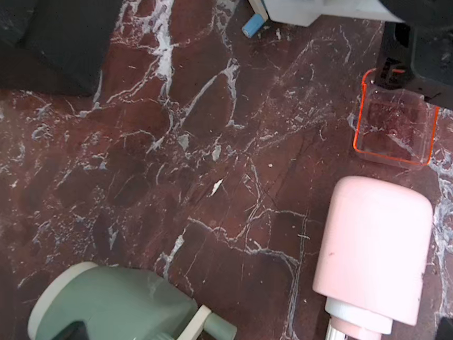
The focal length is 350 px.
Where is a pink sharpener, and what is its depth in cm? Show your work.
Position in the image: (380, 218)
Opposite edges: (318, 262), (422, 280)
Span in the image = sqrt((422 - 318)^2 + (280 - 262)^2) = 106 px
Physical span: about 5.2 cm
Distance from the camera = focal length * physical span / span in the image = 350 * 5.2 / 106 = 17.2 cm
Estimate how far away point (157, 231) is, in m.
0.285
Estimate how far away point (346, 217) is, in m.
0.191
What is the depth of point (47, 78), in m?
0.303
